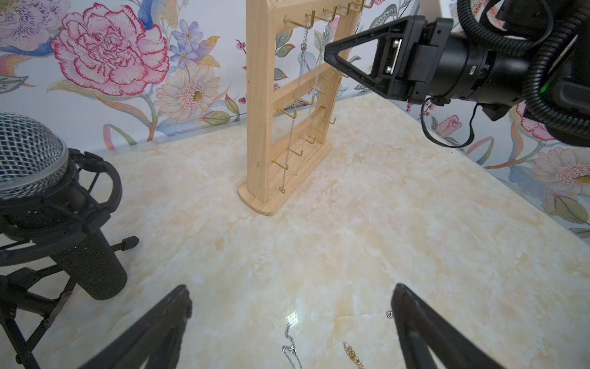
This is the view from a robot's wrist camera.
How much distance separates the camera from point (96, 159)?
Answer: 185 millimeters
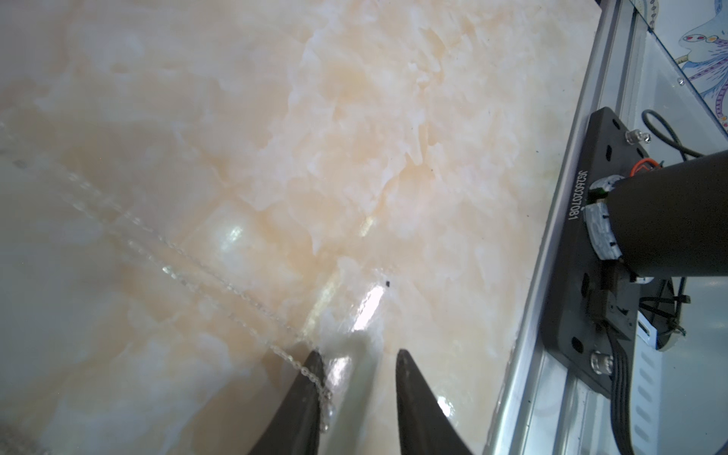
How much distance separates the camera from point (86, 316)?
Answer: 78 millimeters
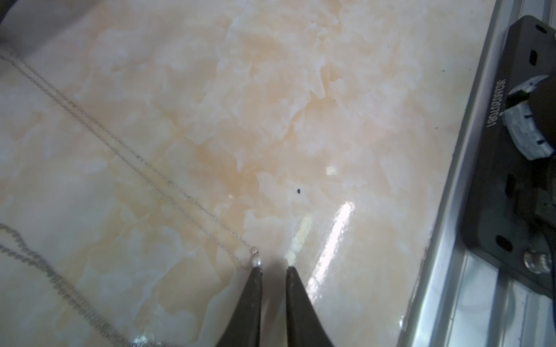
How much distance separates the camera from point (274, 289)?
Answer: 99 millimeters
